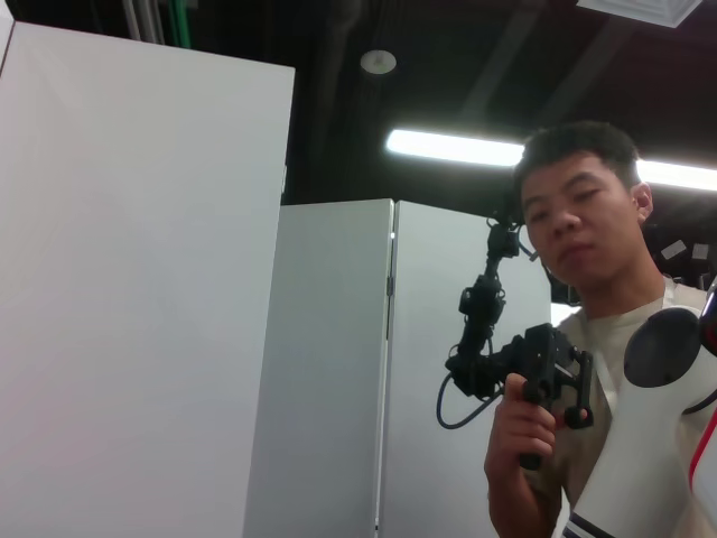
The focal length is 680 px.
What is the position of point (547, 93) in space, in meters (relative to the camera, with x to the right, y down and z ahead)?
(1.111, -1.014, 3.896)

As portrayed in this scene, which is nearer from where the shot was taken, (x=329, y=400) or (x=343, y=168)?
(x=329, y=400)

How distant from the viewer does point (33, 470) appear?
0.777m

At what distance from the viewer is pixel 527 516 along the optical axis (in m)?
0.911

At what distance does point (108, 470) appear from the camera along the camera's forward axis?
0.796 metres

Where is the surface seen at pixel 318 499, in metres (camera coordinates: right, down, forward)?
(-0.064, 0.446, 1.343)

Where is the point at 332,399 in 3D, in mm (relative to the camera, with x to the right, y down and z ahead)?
(-39, 262, 1398)

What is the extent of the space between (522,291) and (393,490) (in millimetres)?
519

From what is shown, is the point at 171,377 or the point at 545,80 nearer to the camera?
the point at 171,377

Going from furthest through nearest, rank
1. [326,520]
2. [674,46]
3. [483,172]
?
[483,172] → [674,46] → [326,520]

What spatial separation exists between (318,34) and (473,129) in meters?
1.377

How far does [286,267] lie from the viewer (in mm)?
1525

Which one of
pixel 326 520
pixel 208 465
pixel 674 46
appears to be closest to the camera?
pixel 208 465

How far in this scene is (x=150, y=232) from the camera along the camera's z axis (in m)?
0.888

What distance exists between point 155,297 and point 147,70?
0.331 m

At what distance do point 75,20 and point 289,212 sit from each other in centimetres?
229.6

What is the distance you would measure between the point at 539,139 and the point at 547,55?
2814mm

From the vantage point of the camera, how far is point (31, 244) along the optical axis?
2.781 ft

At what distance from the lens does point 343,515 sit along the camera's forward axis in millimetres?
1322

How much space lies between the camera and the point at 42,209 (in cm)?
86.4

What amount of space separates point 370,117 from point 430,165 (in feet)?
2.297

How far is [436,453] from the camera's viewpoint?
4.449 feet

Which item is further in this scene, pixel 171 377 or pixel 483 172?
pixel 483 172
